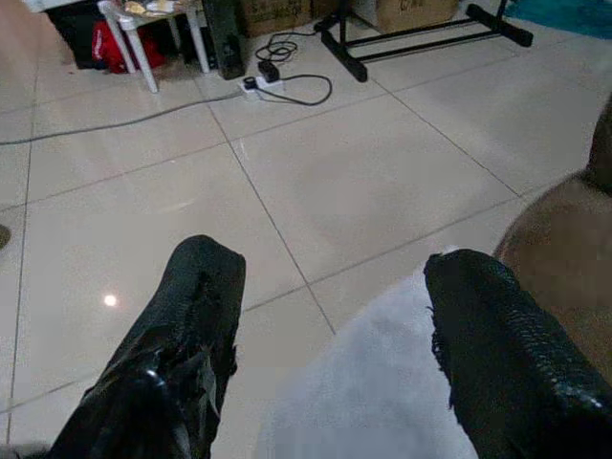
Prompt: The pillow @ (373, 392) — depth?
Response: Roughly 34.1cm from the viewpoint.

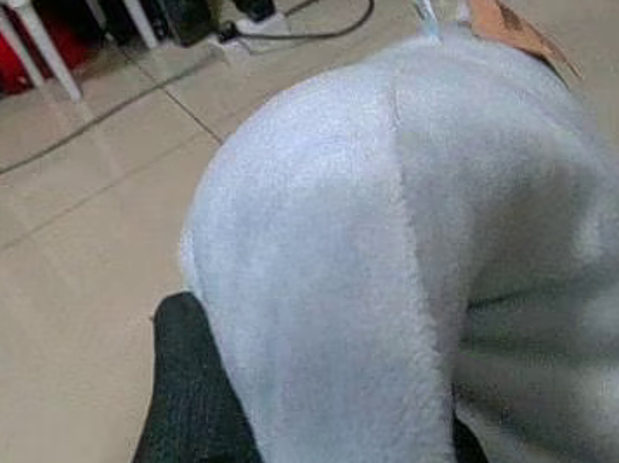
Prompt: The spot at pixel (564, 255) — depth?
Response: Roughly 9.9cm from the viewpoint.

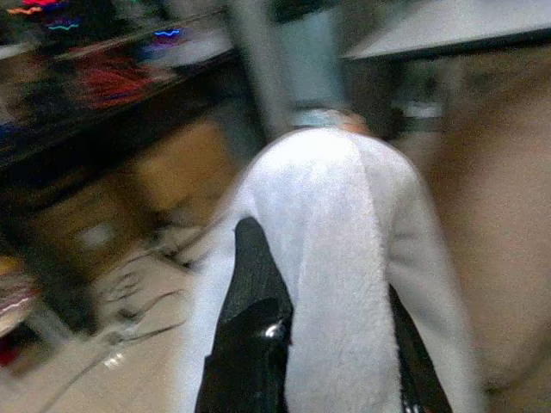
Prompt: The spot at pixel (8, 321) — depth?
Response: Roughly 102.4cm from the viewpoint.

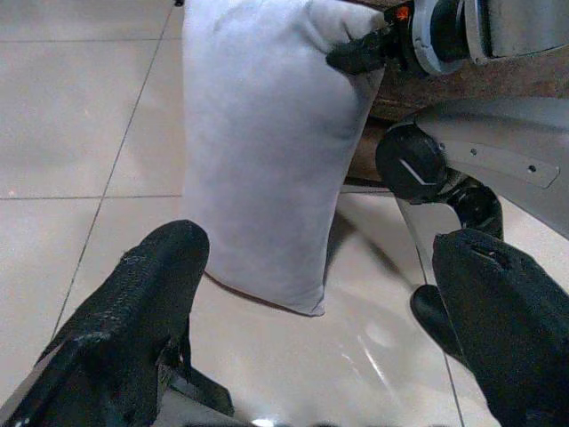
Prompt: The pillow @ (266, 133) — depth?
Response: Roughly 39.1cm from the viewpoint.

